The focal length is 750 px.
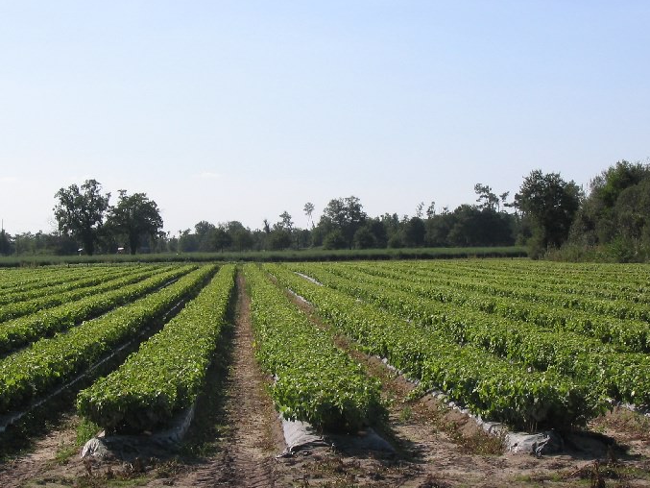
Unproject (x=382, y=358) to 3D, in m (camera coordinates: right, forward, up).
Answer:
(1.38, 18.20, -2.76)

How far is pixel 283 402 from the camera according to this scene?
11187mm

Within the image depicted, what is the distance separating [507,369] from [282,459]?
13.6 ft

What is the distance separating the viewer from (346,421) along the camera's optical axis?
10529 mm

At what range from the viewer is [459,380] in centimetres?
1203

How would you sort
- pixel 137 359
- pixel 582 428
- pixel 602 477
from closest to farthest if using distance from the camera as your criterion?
pixel 602 477
pixel 582 428
pixel 137 359

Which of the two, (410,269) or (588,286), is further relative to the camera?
(410,269)

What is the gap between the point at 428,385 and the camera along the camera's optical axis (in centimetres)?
1402

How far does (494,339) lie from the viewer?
17364 mm

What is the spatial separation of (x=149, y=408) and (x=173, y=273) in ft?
162

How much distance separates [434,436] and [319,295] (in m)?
20.4

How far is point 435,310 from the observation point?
23.5m

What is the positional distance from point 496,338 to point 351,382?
7.00 m

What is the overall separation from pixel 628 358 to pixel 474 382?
3358 millimetres

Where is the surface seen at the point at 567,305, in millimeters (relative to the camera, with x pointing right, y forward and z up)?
(8711, 27278, -2222)

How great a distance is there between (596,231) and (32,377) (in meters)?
70.3

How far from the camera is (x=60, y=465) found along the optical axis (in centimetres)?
1001

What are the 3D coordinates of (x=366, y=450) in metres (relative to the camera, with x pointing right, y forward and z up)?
(0.56, 10.19, -2.78)

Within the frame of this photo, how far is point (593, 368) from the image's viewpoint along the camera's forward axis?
13.0 m

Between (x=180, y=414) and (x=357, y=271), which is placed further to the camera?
(x=357, y=271)

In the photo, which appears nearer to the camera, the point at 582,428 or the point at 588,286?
the point at 582,428

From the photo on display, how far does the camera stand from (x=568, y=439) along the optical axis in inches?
407

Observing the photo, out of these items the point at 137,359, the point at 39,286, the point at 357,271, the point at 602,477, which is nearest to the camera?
the point at 602,477
